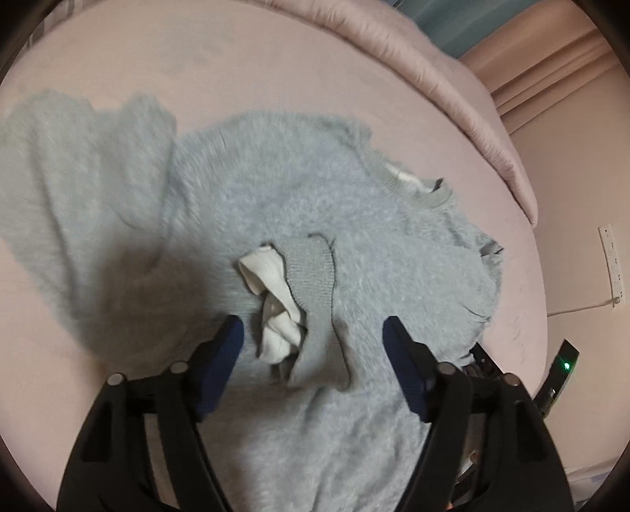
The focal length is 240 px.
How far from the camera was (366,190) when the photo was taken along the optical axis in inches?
7.89

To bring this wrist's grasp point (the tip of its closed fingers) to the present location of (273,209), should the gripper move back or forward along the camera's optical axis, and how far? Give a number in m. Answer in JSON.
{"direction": "forward", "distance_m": 0.028}

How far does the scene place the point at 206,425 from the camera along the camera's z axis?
100 mm

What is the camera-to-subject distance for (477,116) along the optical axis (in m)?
0.43

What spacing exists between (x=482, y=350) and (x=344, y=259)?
0.21m

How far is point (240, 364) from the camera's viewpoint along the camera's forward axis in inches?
4.80

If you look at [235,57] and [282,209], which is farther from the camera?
[235,57]

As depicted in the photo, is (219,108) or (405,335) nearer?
(405,335)

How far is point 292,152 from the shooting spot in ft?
0.60

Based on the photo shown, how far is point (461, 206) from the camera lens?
1.063 feet

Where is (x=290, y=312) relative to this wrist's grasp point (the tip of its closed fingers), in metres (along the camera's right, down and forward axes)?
(-0.014, -0.004, 0.007)

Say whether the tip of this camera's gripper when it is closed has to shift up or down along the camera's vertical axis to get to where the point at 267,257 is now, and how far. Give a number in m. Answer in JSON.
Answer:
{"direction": "up", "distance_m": 0.035}

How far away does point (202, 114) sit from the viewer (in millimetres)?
152

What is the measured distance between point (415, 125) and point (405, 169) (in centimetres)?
14.8

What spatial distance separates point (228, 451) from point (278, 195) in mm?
167

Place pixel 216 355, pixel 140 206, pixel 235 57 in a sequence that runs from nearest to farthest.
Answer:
pixel 216 355 < pixel 140 206 < pixel 235 57

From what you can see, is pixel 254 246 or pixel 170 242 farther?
pixel 254 246

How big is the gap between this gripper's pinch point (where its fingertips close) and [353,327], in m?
0.04

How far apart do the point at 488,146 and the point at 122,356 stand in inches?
31.08

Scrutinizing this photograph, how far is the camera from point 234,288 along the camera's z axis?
5.25 inches

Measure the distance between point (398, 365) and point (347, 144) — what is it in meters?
0.18

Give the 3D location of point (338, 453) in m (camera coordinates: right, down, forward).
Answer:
(0.015, 0.126, 0.119)

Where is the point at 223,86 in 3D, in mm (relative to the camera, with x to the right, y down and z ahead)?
(-84, -157, 169)

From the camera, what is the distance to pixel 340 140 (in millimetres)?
199

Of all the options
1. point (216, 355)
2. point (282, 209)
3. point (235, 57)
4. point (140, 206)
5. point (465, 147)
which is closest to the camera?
point (216, 355)

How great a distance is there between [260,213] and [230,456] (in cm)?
15.4

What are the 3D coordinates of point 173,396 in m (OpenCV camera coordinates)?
(-0.044, 0.042, 0.056)
